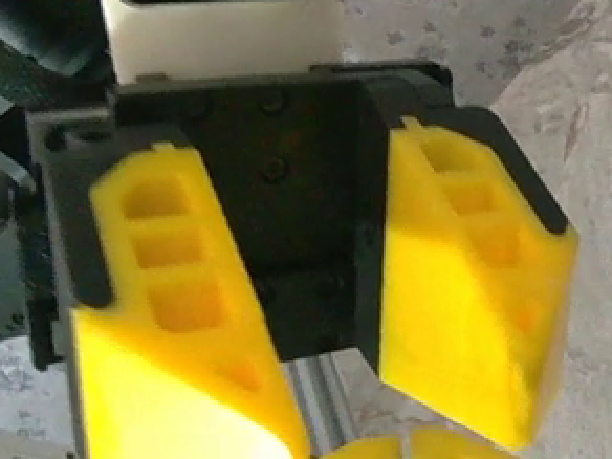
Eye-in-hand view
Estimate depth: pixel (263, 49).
approx. 15.6 cm
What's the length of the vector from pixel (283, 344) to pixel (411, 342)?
approx. 3.7 cm
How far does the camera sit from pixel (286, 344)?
approx. 17.6 cm
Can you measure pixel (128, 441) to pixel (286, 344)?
approx. 6.3 cm
